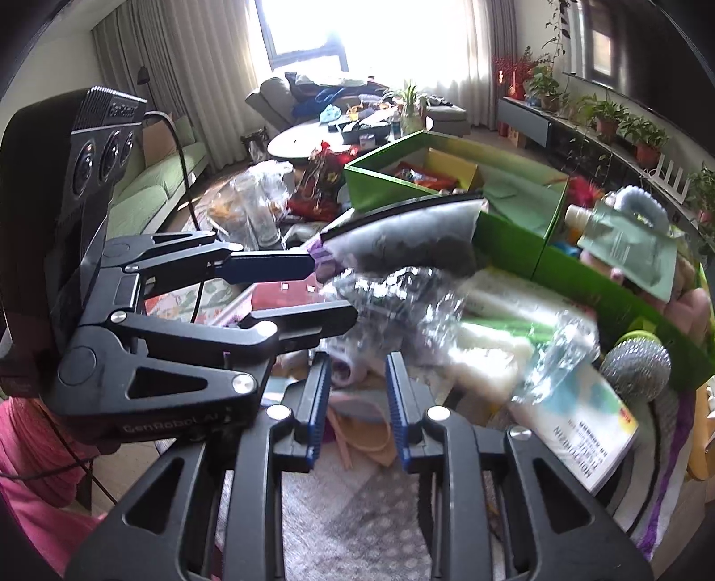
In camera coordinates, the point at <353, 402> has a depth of 19.6 cm.
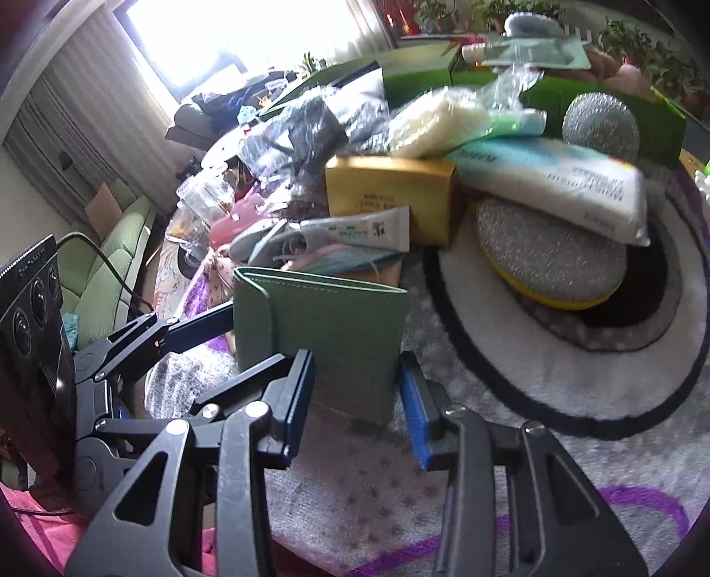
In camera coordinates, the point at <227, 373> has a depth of 18.2 cm.
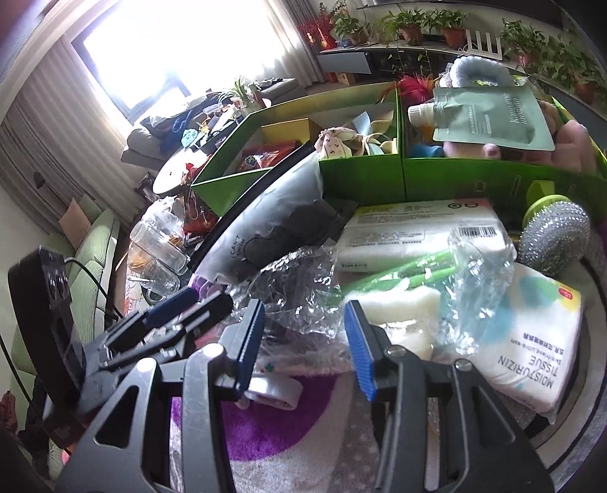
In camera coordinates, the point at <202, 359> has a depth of 6.8 cm.
